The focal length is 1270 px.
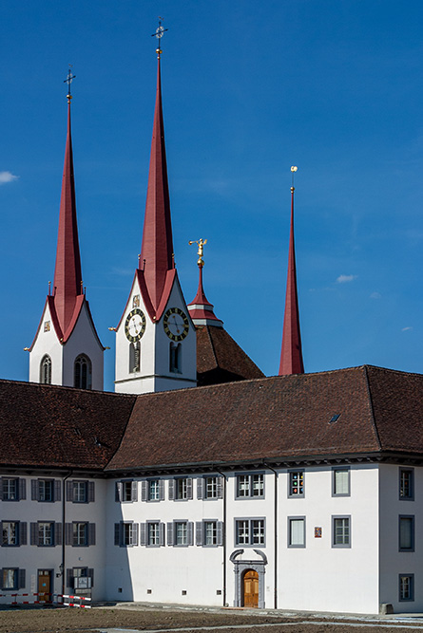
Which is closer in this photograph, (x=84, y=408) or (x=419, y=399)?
(x=419, y=399)

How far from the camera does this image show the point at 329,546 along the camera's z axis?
166 feet

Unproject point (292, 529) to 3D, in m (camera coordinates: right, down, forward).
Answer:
(3.34, 8.80, 52.31)

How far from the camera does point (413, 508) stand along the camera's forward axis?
1999 inches

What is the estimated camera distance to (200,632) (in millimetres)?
38625

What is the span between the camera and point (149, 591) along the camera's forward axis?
191 feet

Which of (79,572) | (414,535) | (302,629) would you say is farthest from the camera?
(79,572)

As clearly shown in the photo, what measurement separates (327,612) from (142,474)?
13.5m

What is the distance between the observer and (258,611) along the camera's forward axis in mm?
50844

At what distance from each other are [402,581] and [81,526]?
1741 centimetres

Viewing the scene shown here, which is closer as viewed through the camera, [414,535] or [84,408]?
[414,535]

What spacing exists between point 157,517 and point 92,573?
466 cm

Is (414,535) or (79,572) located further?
(79,572)

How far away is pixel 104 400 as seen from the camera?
6606 cm

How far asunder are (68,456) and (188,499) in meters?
6.82

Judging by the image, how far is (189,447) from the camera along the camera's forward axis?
58156mm

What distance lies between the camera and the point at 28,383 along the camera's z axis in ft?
207

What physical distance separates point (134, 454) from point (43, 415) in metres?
4.97

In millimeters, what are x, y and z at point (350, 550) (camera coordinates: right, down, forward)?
(5449, 9219, 49688)

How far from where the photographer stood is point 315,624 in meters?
42.1

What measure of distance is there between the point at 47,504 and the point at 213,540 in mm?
8360

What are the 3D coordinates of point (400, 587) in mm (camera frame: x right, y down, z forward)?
(7395, 10628, 49469)

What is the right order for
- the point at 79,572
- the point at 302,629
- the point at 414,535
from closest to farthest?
the point at 302,629
the point at 414,535
the point at 79,572
